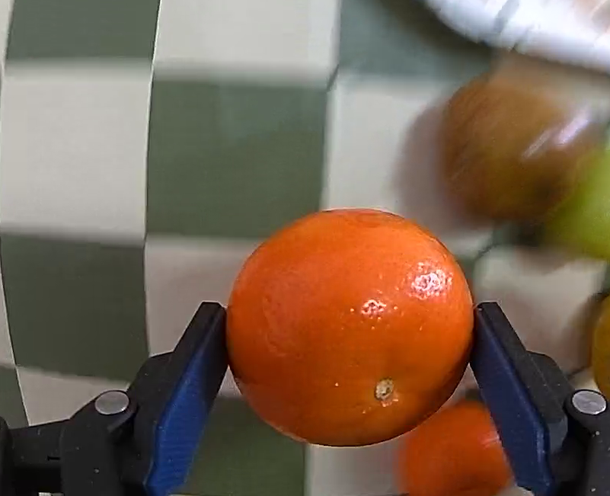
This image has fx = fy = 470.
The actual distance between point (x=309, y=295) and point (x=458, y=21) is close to 16 centimetres.
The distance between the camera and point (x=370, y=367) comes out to 10 centimetres.
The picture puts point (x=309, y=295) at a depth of 10 centimetres.
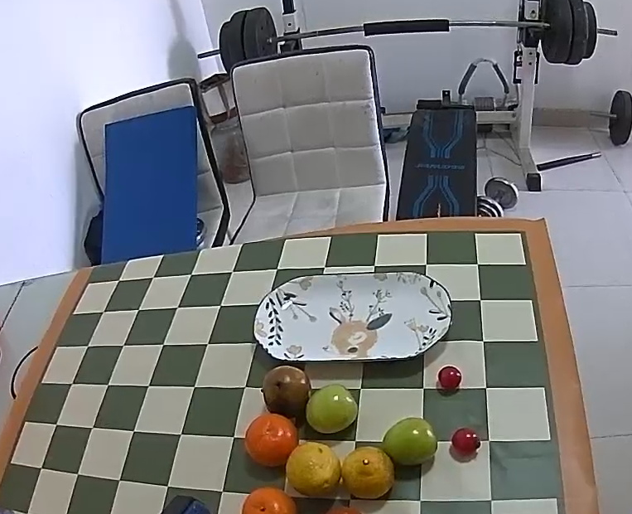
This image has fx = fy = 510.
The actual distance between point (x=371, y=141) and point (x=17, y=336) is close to 100 centimetres.
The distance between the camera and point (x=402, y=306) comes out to 70 centimetres.
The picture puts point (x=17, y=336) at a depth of 87 centimetres.
